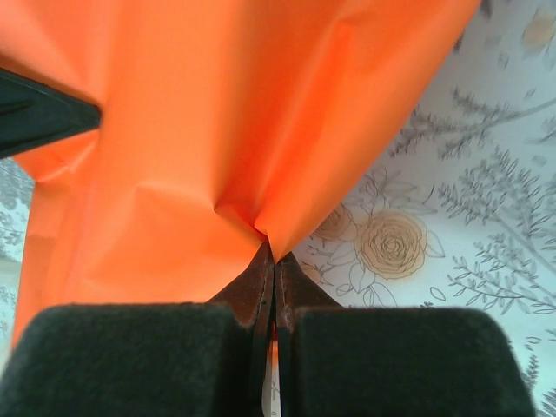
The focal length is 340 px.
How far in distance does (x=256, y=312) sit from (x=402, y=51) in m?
0.108

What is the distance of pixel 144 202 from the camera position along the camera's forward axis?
169 millimetres

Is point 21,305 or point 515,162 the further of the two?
point 21,305

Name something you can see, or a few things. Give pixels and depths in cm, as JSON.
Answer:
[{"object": "paper", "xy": [200, 122], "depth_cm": 14.8}]

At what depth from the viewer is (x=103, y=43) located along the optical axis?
0.181 metres

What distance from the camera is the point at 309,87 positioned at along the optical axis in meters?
0.143

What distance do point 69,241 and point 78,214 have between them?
0.064 feet

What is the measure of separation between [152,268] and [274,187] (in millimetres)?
80

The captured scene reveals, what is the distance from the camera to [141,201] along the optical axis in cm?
17.0

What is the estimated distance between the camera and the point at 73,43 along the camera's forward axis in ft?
0.608

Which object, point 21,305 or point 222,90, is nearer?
point 222,90

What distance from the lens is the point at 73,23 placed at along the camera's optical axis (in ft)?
0.592

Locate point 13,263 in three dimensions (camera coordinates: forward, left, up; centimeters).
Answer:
(38.1, 30.0, -6.4)

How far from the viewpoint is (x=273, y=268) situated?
0.365 feet

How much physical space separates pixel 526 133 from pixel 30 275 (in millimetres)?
315

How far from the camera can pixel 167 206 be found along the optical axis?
0.164 metres

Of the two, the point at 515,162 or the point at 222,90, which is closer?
the point at 222,90

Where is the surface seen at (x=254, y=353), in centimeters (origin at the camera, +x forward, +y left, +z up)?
(5.1, 0.4, -2.2)
